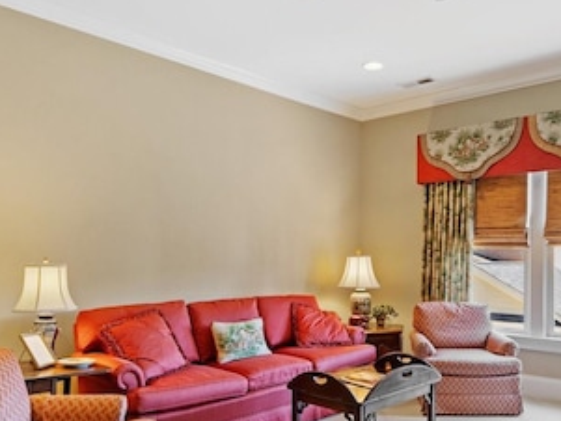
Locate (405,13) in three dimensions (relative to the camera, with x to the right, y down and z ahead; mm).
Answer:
(893, -1361, 3843)

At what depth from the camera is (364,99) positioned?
5912 millimetres

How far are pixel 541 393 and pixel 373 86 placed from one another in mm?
3355

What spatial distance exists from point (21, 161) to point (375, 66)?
2932mm

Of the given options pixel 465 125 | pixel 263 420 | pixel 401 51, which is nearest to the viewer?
pixel 263 420

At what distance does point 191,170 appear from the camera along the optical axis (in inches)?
187

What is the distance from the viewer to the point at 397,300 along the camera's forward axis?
5792 mm

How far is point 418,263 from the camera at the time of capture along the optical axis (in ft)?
18.5

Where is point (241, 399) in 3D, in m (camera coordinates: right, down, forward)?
(-0.25, 1.29, 3.62)

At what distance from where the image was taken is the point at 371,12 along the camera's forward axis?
3.84 metres

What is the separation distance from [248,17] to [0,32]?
5.25 feet

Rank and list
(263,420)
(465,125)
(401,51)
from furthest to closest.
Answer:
(465,125) → (401,51) → (263,420)

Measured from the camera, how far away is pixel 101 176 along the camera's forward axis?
4.22 metres

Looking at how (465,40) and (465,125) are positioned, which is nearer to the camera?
(465,40)

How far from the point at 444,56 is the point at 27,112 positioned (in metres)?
3.23

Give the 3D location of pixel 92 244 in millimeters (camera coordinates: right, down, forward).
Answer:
(-1352, 272, 4131)

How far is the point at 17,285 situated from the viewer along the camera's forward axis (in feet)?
12.3

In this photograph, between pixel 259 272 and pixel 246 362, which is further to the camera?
pixel 259 272

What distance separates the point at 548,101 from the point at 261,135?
2.67 m

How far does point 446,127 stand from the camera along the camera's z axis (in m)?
5.53

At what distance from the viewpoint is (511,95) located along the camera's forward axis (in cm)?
505

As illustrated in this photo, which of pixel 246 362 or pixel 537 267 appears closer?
pixel 246 362

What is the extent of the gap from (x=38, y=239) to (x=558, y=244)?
4.26m
